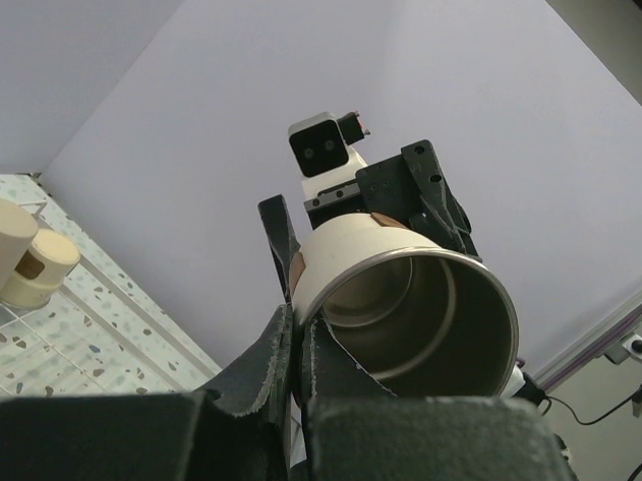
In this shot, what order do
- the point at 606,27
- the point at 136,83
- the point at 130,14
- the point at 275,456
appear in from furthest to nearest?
the point at 606,27, the point at 136,83, the point at 130,14, the point at 275,456

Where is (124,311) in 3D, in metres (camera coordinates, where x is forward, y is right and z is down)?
(0.720, -0.357, 0.130)

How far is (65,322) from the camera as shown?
0.601m

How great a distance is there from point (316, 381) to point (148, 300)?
80.3 centimetres

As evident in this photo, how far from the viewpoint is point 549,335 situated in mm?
781

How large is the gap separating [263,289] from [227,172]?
25.4cm

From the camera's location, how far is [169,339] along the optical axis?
2.491 feet

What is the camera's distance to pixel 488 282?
12.8cm

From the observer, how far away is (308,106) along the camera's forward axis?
0.779 meters

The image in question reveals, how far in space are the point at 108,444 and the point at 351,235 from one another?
0.402 ft

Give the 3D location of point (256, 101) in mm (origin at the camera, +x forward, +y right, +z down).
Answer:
(791, -127, -277)

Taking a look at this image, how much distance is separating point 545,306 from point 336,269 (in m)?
0.795

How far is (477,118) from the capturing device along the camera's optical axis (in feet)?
2.431

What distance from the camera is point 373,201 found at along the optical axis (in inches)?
11.86

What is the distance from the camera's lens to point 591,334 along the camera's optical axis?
0.765 meters

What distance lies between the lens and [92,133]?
841mm

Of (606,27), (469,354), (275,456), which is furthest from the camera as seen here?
(606,27)

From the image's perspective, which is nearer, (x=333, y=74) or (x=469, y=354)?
(x=469, y=354)

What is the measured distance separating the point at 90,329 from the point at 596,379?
166.7 centimetres

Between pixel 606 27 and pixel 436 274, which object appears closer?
pixel 436 274

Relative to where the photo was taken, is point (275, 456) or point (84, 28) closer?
point (275, 456)

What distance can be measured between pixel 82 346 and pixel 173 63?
55.9 cm

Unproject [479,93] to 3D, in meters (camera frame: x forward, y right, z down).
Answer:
(0.734, 0.296, -0.275)
